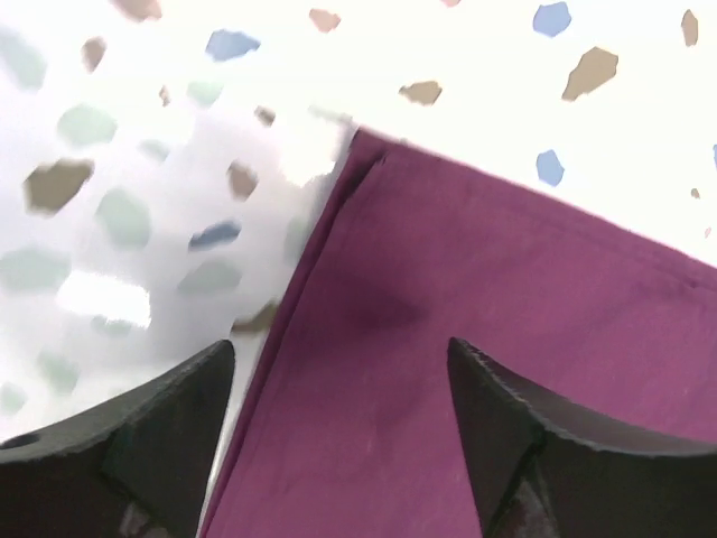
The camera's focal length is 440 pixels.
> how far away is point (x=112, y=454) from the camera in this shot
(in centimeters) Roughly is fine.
~7 cm.
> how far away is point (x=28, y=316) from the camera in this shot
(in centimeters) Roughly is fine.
~13 cm.
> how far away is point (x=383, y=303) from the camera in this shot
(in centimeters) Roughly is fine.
~16 cm.
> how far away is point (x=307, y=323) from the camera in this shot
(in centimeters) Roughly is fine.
~16 cm.
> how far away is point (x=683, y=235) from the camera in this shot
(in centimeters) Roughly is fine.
~19 cm.
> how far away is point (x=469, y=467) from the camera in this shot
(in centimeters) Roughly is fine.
~12 cm.
